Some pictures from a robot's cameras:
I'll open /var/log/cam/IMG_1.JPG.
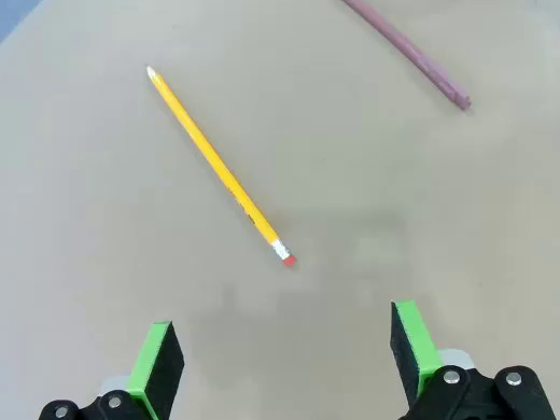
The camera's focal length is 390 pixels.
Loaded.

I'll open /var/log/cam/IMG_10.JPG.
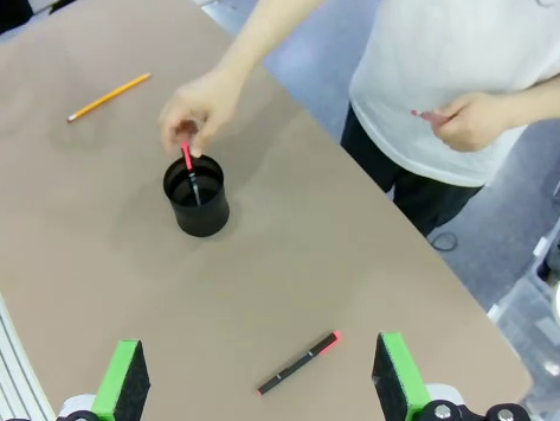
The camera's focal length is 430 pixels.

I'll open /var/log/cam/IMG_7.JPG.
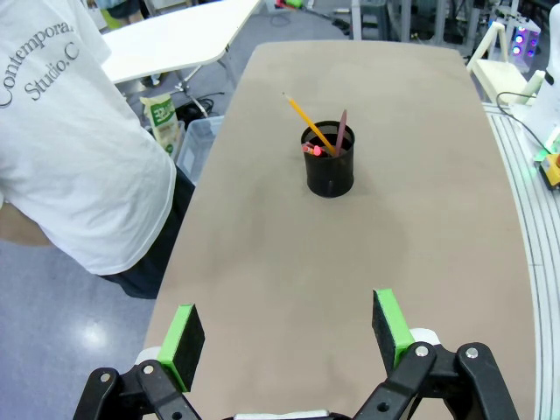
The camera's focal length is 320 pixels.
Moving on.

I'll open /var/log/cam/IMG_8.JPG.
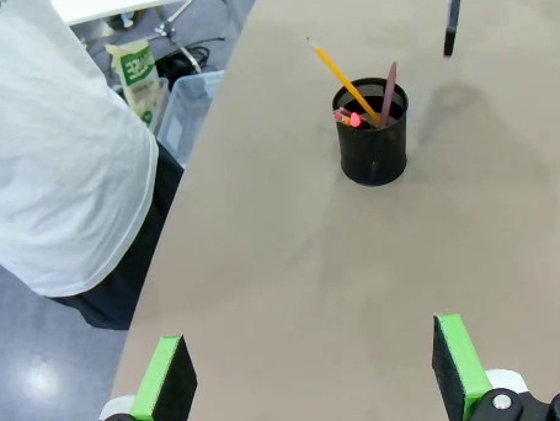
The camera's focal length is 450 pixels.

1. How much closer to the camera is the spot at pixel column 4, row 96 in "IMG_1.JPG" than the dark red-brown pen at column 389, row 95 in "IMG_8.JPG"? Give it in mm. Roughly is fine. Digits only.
153
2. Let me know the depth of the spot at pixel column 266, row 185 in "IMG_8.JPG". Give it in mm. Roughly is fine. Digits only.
559
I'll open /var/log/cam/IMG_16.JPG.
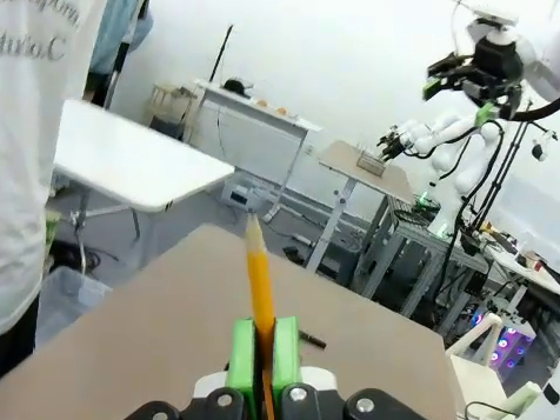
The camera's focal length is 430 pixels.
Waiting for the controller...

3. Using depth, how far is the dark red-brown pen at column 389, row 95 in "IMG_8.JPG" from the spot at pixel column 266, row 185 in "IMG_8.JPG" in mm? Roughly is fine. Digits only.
190
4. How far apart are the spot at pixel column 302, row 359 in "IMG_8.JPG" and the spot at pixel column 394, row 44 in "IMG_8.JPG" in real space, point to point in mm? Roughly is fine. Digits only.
497
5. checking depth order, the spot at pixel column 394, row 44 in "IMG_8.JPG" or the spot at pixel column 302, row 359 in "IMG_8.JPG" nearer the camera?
spot at pixel column 302, row 359 in "IMG_8.JPG"
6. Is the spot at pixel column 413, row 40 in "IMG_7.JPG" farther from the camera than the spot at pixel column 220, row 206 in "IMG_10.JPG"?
Yes
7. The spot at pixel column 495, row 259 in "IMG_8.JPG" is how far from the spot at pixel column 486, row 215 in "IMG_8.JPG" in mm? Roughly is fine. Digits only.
55
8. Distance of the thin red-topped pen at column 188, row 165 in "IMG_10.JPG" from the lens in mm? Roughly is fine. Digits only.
560
